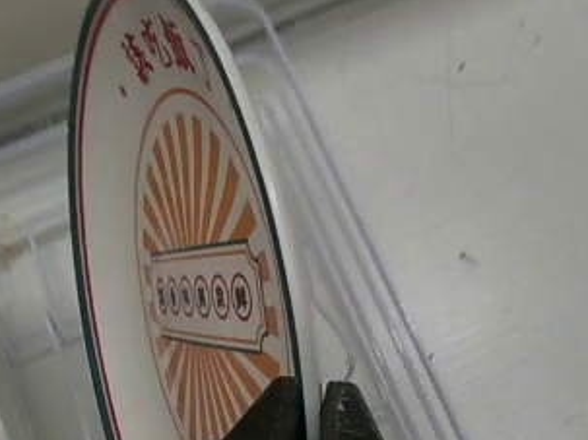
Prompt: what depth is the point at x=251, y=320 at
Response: Depth: 0.186 metres.

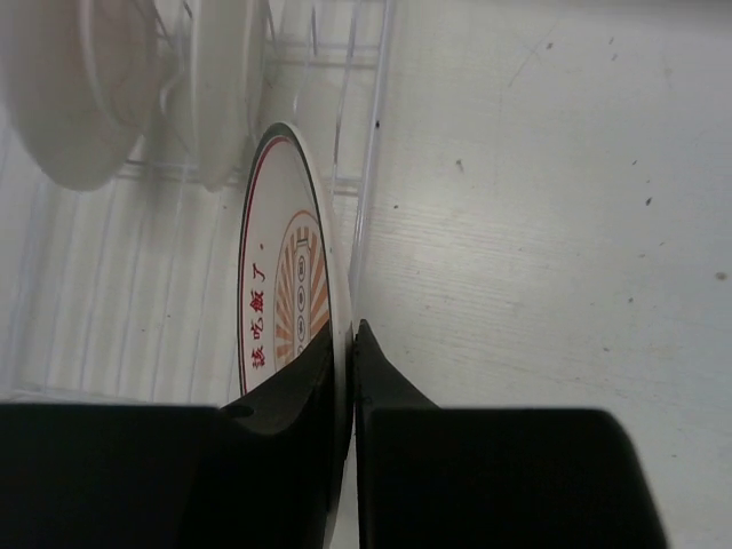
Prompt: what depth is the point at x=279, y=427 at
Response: Depth: 0.064 metres.

